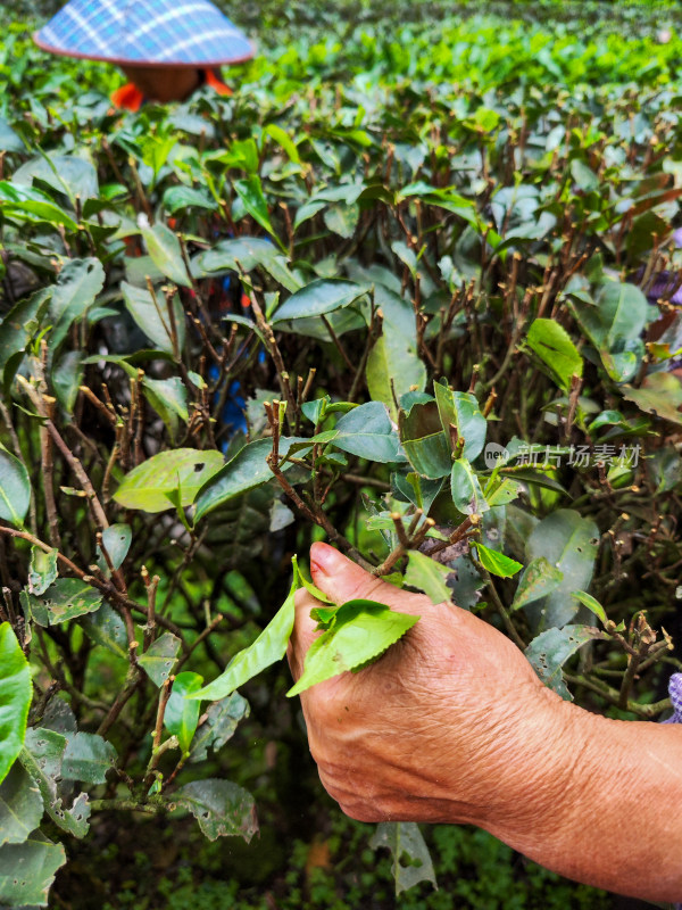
The range from the camera to the green tea leaf seen at (256, 651) is 454 mm.
The additional distance from the camera to point (60, 170), beyond the leaf with holes seen at (352, 640), is 240 mm.
The camera sees point (163, 479) at a depth of 540 mm.
Point (333, 291) is at a depth of 560 mm.
The image puts point (506, 670) at a depth of 486 mm.
